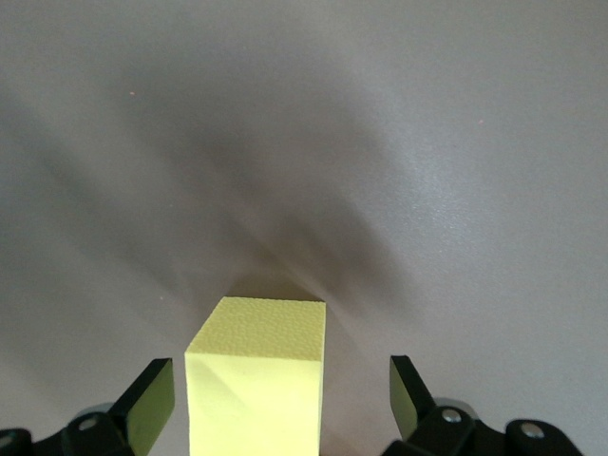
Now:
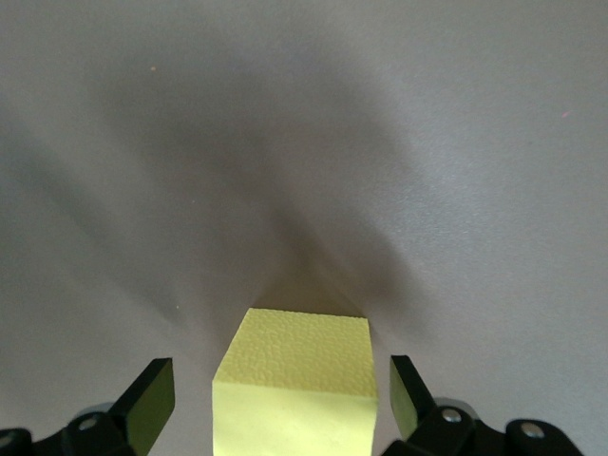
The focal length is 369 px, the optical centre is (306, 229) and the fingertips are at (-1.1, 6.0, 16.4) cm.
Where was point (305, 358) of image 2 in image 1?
[265, 334]
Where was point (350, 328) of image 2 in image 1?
[308, 310]
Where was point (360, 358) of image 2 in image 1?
[312, 333]
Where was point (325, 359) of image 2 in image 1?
[282, 334]
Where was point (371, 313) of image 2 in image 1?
[330, 297]
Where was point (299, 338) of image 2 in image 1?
[263, 319]
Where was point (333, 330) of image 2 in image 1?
[294, 312]
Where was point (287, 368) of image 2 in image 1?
[249, 342]
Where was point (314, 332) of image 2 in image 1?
[277, 314]
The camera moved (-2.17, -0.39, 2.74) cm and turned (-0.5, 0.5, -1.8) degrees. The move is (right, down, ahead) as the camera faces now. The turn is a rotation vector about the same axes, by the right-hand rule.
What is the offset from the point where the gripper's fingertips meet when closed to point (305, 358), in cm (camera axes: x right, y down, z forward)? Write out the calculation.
In image 1: (265, 334)
Lens distortion: small
With the camera's turn undone = (265, 334) rotated by (0.5, -0.5, 1.8) degrees = (259, 329)
Shift in x = 259 - 305 = -46 px
Pixels from centre = 259 - 306 = -47 px
Depth = (focal length × move right - pixels from centre × move ahead) / shift = (369 × (-2.17) - (-47) × 2.74) / (-46) = (-800.73 - (-128.78)) / (-46) = -671.95 / (-46) = 14.6 cm
Right of the camera = (x - centre x) × depth / focal length = (305 - 306) × 14.6 / 369 = 0.0 cm
Down from the camera = (y - centre y) × depth / focal length = (358 - 229) × 14.6 / 369 = 5.1 cm
Offset = (right, down, depth) - fingertips = (0.0, 5.1, 14.6) - (-1.1, 6.0, 16.4) = (1.1, -0.9, -1.8) cm
Between the fingers? maybe
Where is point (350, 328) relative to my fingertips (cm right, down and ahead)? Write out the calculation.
In image 1: (308, 310)
Lens distortion: small
With the camera's turn undone = (308, 310) rotated by (0.5, -0.5, 1.8) degrees = (302, 307)
Shift in x = 302 - 350 = -48 px
Pixels from centre = 302 - 306 = -4 px
Depth = (focal length × move right - pixels from centre × move ahead) / shift = (369 × (-2.17) - (-4) × 2.74) / (-48) = (-800.73 - (-10.96)) / (-48) = -789.77 / (-48) = 16.5 cm
Right of the camera = (x - centre x) × depth / focal length = (350 - 306) × 16.5 / 369 = 2.0 cm
Down from the camera = (y - centre y) × depth / focal length = (328 - 229) × 16.5 / 369 = 4.4 cm
Offset = (right, down, depth) - fingertips = (2.0, 4.4, 16.5) - (-1.1, 6.0, 16.4) = (3.1, -1.6, 0.1) cm
Between the fingers? maybe
